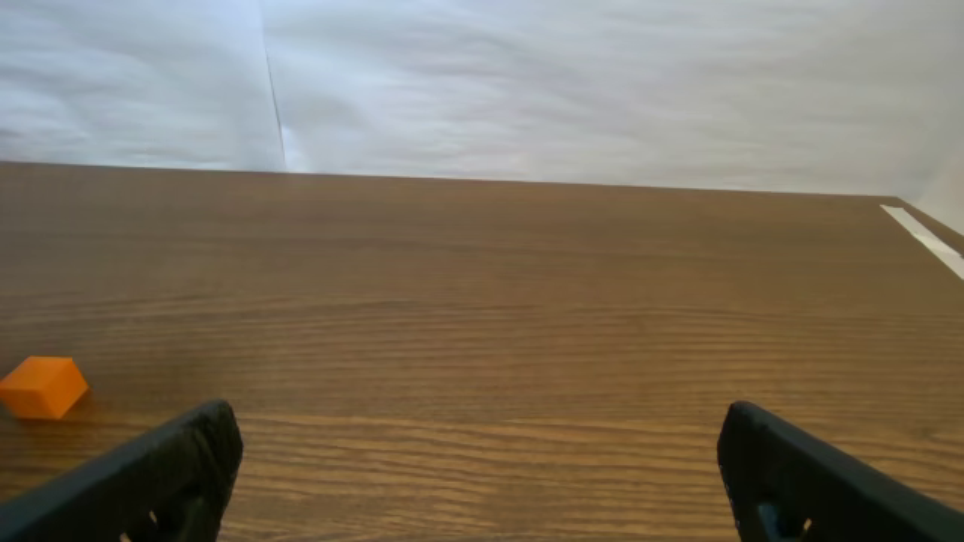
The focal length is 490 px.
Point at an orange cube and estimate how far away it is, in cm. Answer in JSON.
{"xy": [45, 384], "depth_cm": 28.3}
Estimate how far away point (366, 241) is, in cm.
48.5
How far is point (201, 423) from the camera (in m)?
0.088
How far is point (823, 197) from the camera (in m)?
0.625
